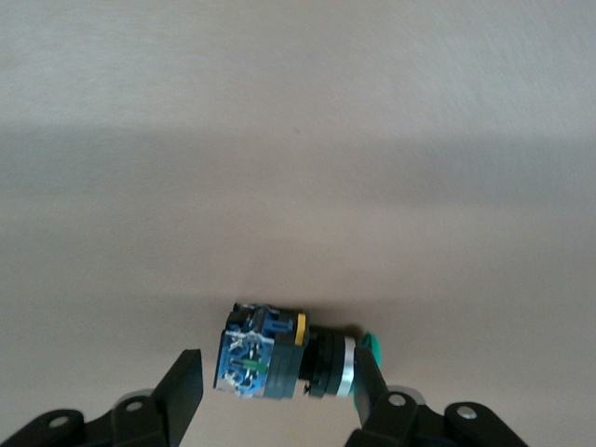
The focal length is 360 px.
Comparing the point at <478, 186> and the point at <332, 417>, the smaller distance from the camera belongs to the point at <478, 186>.
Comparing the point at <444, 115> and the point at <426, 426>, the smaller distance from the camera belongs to the point at <426, 426>.
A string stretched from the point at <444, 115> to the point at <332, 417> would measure 17.9 cm.
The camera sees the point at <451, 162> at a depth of 16.9 cm.
